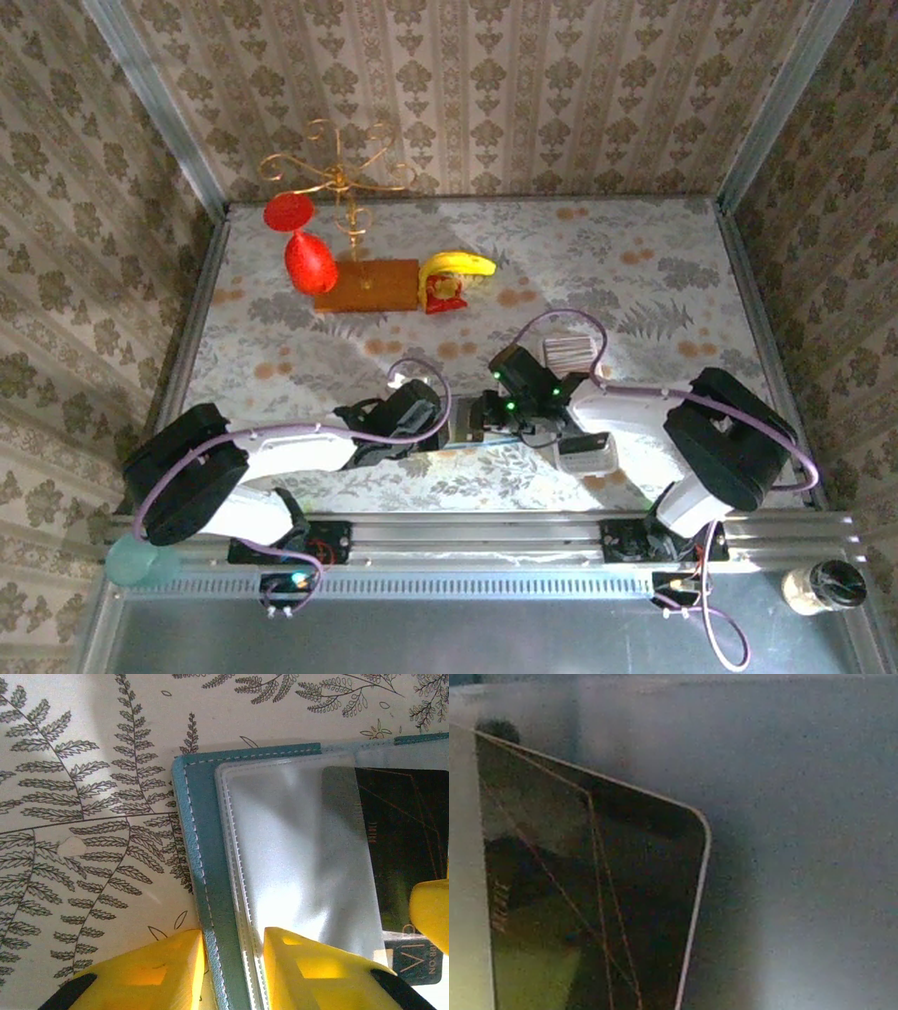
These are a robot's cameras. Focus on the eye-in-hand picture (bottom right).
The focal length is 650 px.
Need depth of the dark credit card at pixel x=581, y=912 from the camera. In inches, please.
approximately 3.5 inches

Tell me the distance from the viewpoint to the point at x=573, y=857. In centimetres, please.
approximately 8.8 centimetres

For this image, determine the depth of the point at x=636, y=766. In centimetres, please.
approximately 9.5 centimetres

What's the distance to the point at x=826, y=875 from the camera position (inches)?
approximately 3.4 inches

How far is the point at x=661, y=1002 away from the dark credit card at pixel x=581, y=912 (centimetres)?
approximately 1.7 centimetres

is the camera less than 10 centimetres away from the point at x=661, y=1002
yes

